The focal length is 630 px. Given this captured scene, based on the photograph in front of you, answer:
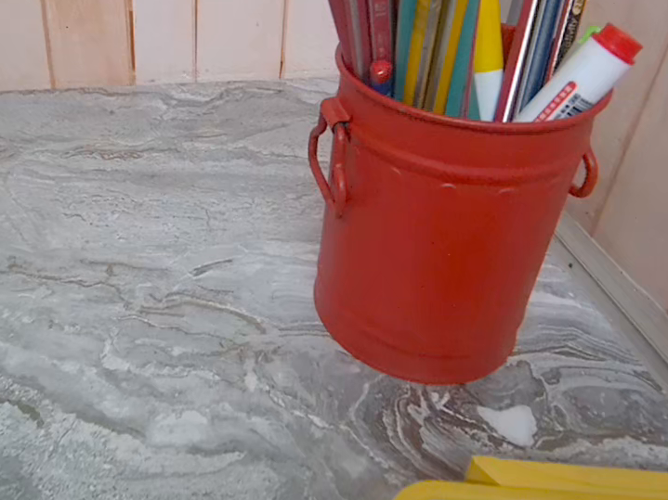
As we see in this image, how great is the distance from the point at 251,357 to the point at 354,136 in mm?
105

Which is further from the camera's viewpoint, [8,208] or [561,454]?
[8,208]

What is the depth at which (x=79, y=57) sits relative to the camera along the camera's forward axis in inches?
17.93

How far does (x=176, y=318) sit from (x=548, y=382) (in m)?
0.165

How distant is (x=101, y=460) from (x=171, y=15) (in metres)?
0.336

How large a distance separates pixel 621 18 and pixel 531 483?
12.69 inches

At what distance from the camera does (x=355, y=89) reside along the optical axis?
0.752ft

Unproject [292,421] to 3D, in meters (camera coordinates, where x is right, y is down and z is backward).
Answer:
(-0.020, 0.064, -0.260)

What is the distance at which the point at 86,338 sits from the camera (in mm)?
275

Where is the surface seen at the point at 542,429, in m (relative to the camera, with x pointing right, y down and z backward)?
(0.079, 0.066, -0.282)

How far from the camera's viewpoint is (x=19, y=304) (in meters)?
0.285

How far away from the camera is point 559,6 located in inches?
10.53

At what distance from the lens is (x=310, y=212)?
0.371m

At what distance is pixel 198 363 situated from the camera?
10.80 inches

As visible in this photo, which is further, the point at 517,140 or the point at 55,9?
the point at 55,9

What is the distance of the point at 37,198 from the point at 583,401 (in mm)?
299

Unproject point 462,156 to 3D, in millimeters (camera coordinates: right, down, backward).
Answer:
(40, -31, -224)

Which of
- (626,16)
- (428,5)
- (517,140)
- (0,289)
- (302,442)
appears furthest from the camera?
(626,16)

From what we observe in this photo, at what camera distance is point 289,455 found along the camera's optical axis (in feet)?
0.815

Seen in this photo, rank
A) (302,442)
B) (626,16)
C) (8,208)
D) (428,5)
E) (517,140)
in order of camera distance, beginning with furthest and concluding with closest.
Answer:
(626,16) → (8,208) → (302,442) → (517,140) → (428,5)

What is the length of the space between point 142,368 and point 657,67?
341mm

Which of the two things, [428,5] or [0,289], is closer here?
[428,5]

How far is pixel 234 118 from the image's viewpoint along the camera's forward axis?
451mm
